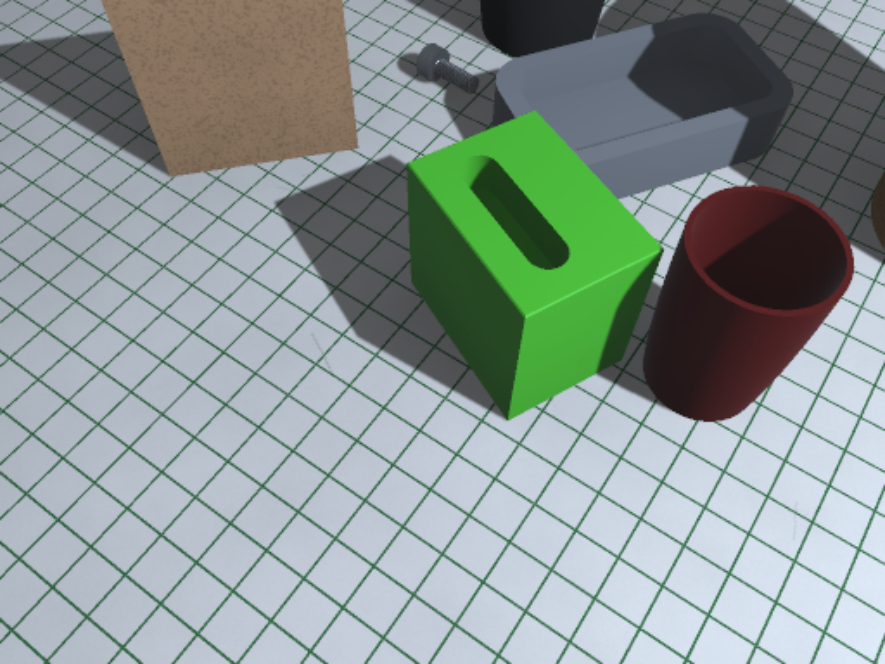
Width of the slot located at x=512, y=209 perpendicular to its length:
1.3 centimetres
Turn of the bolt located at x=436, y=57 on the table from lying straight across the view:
41°
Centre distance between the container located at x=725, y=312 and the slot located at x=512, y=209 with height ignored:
7.3 centimetres
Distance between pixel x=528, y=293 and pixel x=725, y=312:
5.4 centimetres
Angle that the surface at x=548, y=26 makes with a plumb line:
7°
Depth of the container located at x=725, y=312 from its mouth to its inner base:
6.1 centimetres
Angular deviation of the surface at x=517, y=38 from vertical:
7°
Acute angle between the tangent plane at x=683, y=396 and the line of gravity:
5°
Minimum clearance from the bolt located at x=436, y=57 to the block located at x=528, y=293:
7.7 centimetres
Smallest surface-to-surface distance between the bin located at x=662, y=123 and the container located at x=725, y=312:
6.0 centimetres
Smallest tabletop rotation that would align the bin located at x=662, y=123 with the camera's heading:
68°
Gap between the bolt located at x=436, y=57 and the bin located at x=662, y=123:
1.4 centimetres
